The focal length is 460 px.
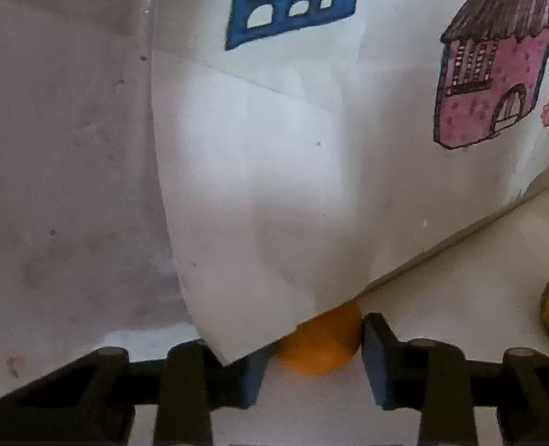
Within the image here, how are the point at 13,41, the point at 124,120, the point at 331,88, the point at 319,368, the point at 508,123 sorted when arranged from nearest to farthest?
the point at 13,41
the point at 124,120
the point at 331,88
the point at 319,368
the point at 508,123

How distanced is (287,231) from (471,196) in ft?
0.351

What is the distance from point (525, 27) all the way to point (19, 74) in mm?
174

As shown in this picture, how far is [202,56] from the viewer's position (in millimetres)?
94

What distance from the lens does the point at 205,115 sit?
0.101 m

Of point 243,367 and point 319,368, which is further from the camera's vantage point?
point 319,368

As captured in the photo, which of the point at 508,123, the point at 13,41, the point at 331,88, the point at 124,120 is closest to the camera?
the point at 13,41

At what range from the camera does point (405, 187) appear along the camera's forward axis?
6.15 inches

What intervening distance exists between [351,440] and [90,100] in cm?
13.6

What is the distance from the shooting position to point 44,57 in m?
0.076

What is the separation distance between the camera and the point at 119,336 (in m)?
0.133

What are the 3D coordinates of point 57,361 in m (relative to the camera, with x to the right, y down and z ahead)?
(-0.067, 0.042, 0.123)

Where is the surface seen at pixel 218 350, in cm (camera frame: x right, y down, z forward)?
(-1.4, 3.1, 10.6)

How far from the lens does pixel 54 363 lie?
0.402 feet

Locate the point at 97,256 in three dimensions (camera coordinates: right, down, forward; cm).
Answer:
(-4.6, 0.9, 11.1)

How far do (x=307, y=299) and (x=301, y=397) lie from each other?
0.052 m

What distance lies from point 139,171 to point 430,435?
3.29 inches

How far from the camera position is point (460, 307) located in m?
0.204

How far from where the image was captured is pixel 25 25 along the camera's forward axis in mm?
70

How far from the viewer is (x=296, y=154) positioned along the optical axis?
0.120 meters

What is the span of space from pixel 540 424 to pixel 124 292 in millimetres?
108

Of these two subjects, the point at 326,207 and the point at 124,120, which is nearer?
the point at 124,120

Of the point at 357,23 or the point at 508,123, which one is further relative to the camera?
the point at 508,123
